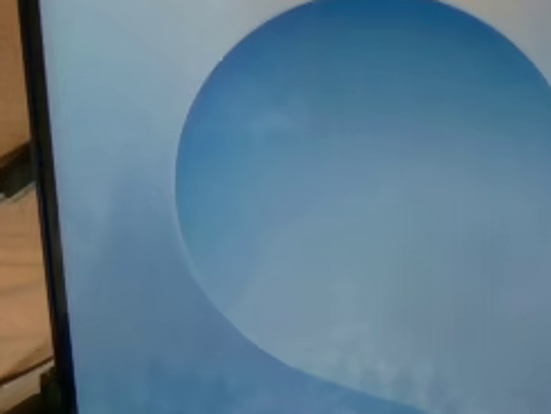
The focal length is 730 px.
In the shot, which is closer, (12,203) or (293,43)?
(293,43)

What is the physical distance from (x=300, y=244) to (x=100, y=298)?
0.074 feet

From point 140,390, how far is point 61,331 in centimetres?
1.1

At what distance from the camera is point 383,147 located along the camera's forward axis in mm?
72

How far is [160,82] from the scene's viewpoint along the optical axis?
73 mm

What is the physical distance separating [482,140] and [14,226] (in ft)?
0.854

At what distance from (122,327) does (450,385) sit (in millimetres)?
37

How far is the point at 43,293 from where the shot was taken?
0.368m

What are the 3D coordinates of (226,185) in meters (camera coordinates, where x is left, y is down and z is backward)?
(0.005, -0.002, -0.076)

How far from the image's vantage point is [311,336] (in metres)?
0.081

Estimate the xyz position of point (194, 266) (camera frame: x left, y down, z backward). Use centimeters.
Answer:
(0.8, 0.6, -7.9)

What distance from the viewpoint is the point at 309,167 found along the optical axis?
0.243 feet

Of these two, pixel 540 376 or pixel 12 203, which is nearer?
pixel 540 376

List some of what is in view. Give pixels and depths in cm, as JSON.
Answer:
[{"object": "phone", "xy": [390, 178], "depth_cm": 7.3}]

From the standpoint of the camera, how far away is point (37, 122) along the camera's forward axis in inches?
3.01

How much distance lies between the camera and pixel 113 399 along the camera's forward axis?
0.086m

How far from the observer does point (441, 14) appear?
67 millimetres

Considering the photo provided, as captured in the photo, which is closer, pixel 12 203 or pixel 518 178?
pixel 518 178
